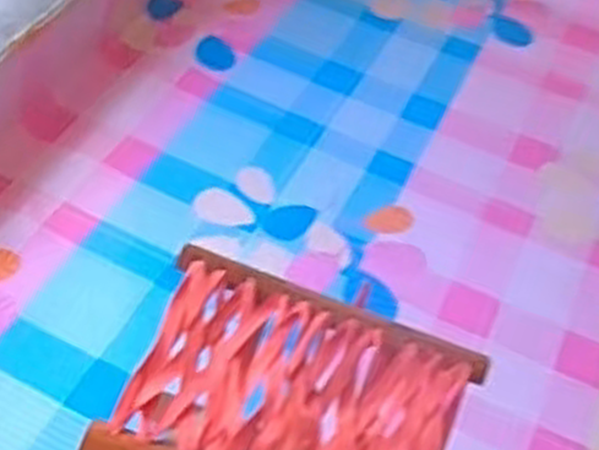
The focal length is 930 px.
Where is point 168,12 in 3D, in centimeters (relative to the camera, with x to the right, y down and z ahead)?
(-21.2, -34.0, 150.6)

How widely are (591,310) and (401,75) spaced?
1.519 feet

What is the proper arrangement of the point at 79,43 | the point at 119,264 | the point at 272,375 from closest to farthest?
the point at 272,375 → the point at 119,264 → the point at 79,43

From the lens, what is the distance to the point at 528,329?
3.914 ft

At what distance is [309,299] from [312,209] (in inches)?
17.58

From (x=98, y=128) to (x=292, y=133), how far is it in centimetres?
27.5

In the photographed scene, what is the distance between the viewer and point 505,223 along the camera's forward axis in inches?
51.85

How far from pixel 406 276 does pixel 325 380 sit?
44.3cm

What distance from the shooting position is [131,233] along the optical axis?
1.169m

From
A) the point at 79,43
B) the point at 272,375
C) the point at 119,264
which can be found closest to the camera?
the point at 272,375

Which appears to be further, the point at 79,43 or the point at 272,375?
the point at 79,43

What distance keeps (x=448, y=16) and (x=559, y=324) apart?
627mm

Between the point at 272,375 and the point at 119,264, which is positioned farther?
the point at 119,264

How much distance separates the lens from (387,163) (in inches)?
53.17

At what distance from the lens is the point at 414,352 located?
81.2 cm

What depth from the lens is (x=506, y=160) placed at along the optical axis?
139.4cm

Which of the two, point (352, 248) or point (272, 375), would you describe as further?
point (352, 248)

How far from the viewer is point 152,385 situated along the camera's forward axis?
746mm

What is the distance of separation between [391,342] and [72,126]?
66.8 centimetres

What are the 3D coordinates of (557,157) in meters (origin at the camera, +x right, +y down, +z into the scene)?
(0.359, -0.093, 1.406)

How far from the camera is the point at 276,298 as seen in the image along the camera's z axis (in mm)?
823

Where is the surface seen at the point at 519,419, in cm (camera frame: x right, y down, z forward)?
(24.2, 21.8, 108.1)

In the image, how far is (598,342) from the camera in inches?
46.92
